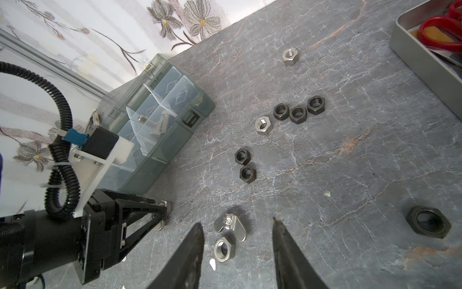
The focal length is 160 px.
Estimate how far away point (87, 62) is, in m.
0.615
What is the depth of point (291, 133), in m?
0.227
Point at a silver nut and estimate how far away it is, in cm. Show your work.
Pixel: (263, 125)
Opposite edges: (254, 125), (272, 125)
Span in pixels = 272 - 254 = 18 px
Physical span: about 2.7 cm
Depth = focal length * physical span / span in pixels = 160 * 2.7 / 18 = 24.0 cm
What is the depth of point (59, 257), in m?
0.163
